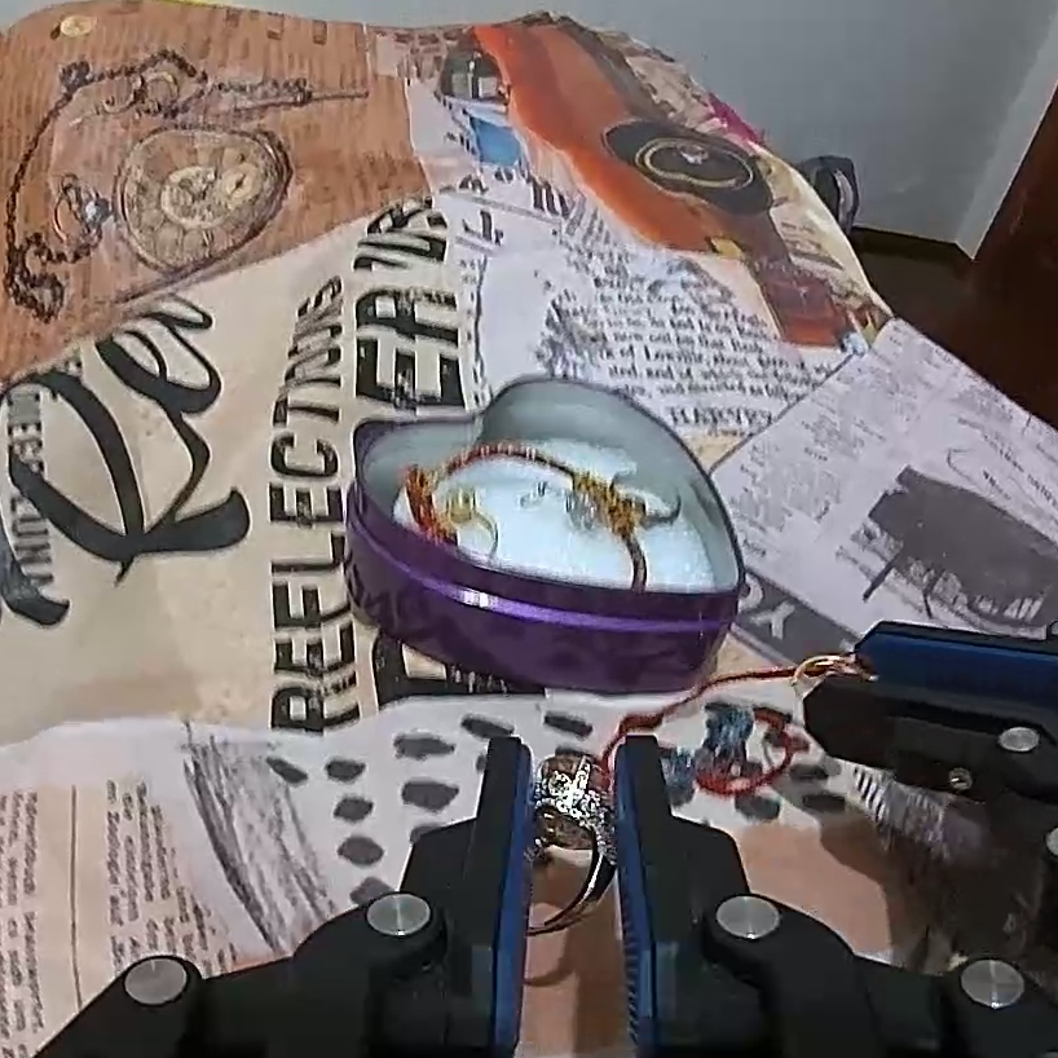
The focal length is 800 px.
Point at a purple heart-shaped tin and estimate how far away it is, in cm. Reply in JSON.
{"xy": [543, 631], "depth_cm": 18.2}
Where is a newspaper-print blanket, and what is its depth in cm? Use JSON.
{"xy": [18, 696], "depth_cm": 16.8}
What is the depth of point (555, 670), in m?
0.19
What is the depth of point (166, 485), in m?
0.24
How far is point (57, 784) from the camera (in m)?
0.15
